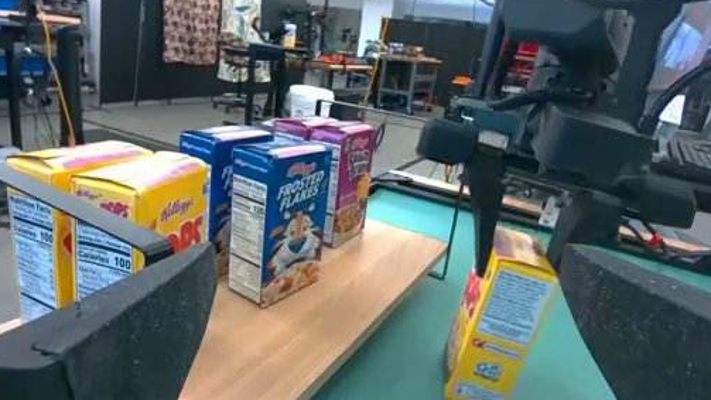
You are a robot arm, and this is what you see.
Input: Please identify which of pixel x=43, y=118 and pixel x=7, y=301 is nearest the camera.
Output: pixel x=7, y=301
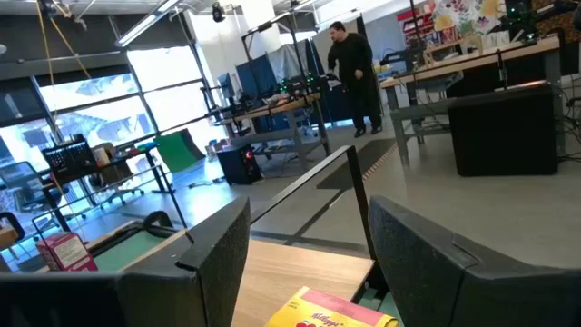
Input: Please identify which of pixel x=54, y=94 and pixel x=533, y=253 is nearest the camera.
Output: pixel x=533, y=253
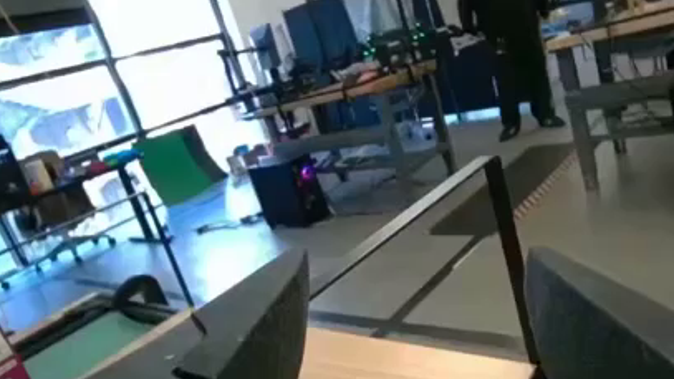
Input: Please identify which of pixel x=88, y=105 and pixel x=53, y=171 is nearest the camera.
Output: pixel x=53, y=171
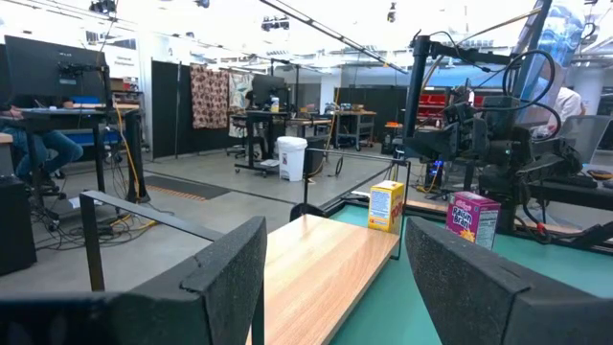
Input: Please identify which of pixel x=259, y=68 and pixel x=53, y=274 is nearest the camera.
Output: pixel x=53, y=274
